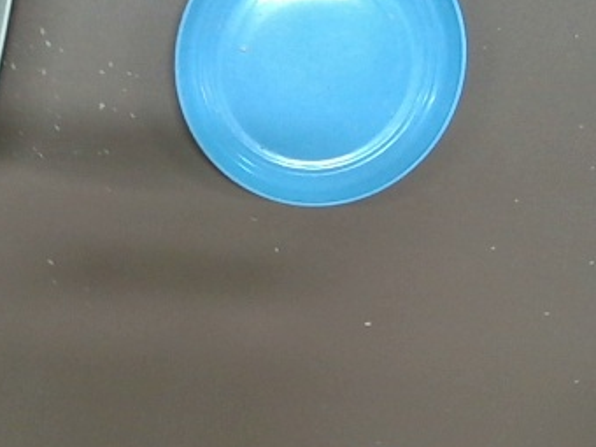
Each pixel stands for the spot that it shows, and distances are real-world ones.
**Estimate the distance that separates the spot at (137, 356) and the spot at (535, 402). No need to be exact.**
34 cm

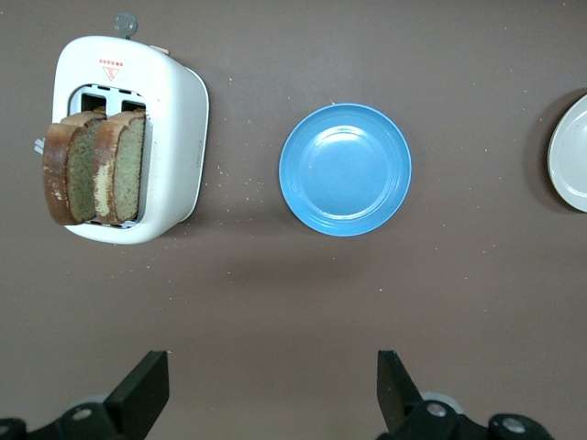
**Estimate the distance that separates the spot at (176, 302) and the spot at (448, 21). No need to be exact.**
61 cm

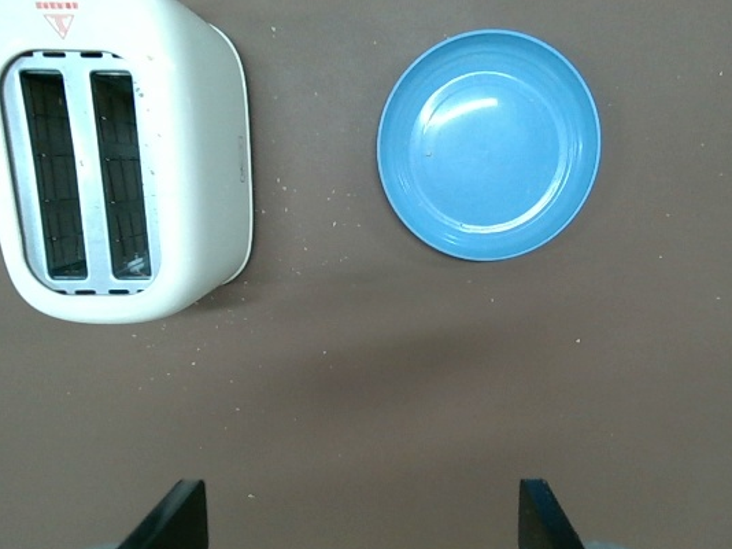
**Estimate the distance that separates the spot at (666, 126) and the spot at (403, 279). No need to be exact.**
29 cm

